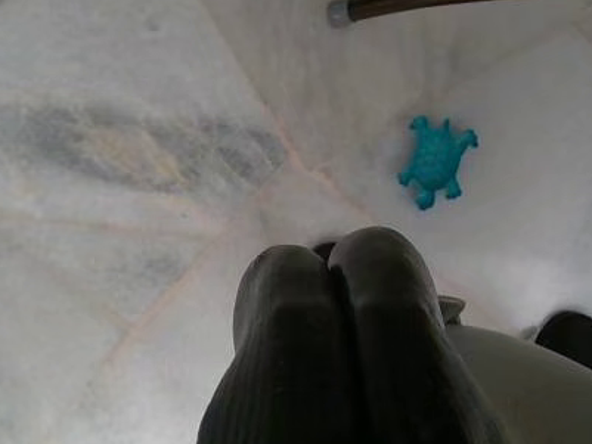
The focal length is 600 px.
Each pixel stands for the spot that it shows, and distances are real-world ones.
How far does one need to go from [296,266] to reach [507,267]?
0.597 metres

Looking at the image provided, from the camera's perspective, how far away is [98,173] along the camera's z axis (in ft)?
2.133

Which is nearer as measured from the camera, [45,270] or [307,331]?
[307,331]

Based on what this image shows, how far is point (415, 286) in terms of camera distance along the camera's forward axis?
0.078m

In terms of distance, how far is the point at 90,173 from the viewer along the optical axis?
0.650 m

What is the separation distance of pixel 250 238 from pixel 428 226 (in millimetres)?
190

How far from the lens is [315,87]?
2.131 feet

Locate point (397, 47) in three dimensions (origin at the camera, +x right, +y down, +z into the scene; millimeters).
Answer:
(109, -186, 651)

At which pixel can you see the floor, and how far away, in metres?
(33, 111), 0.652 metres

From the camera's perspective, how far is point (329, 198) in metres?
0.645

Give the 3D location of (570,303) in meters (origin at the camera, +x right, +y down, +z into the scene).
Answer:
(0.292, 0.087, 0.640)

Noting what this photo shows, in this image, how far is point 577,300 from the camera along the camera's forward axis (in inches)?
25.20

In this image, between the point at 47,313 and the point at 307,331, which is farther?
the point at 47,313

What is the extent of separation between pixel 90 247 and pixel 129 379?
150 millimetres

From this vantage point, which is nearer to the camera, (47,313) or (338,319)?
(338,319)

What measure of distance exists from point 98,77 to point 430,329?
649mm

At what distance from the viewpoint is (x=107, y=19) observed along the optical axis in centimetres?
65.3

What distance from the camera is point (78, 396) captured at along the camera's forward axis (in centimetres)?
64.0
